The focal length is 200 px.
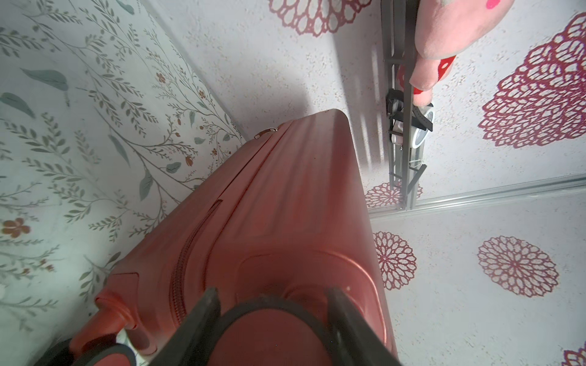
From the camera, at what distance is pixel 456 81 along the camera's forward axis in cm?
43.0

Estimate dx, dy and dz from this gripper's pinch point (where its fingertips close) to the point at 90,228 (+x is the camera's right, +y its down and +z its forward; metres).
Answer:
(-0.186, -0.007, 0.107)

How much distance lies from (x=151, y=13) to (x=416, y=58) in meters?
0.423

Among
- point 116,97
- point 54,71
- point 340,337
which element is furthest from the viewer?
point 116,97

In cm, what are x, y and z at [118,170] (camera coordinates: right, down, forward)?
(-18.4, -1.2, 23.6)

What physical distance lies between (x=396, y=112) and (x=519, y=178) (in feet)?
2.140

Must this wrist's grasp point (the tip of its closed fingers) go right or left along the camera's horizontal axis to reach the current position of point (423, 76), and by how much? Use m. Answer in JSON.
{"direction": "right", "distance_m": 0.192}

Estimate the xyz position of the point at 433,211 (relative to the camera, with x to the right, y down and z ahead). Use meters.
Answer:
(0.602, 0.111, 0.797)

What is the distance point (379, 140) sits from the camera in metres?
0.579

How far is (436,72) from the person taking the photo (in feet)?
0.872

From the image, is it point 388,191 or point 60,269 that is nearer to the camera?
point 60,269

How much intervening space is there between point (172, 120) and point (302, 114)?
308 millimetres

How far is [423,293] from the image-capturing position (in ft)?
2.278

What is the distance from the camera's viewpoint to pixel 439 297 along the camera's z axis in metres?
0.674

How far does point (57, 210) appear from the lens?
0.183 m

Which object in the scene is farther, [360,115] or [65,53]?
[360,115]

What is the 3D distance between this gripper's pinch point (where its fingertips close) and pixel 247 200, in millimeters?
94

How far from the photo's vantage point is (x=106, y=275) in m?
0.205

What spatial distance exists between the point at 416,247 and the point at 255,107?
74.8 centimetres

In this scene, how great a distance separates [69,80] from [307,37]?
14.06 inches

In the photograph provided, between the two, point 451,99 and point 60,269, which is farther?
point 451,99

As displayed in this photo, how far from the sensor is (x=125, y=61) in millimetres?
272

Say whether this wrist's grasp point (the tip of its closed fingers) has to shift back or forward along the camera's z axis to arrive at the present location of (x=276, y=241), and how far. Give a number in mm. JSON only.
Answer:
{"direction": "forward", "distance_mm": 18}

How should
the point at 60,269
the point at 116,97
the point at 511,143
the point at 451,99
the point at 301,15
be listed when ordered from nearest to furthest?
the point at 60,269
the point at 116,97
the point at 301,15
the point at 451,99
the point at 511,143

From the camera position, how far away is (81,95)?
218 mm

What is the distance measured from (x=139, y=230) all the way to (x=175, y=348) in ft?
0.731

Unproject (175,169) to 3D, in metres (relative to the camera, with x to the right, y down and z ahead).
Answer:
(-0.154, -0.017, 0.306)
